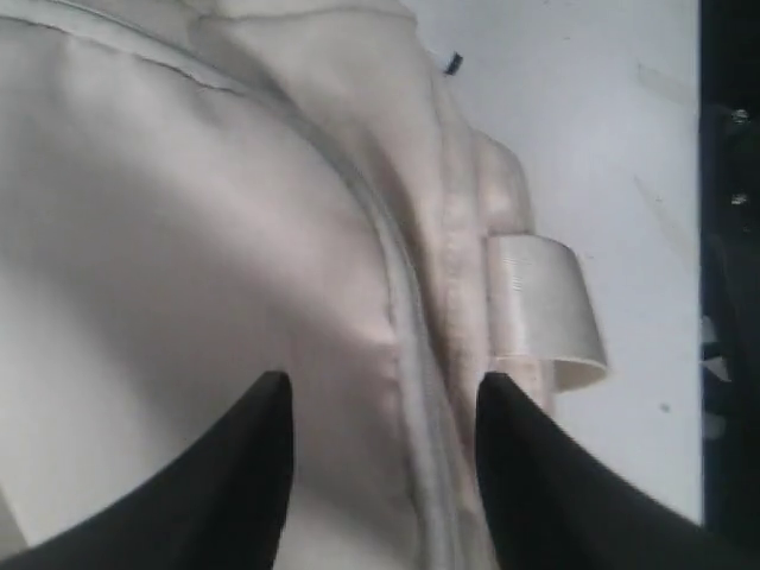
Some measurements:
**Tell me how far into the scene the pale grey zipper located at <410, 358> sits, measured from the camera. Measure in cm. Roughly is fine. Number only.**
16

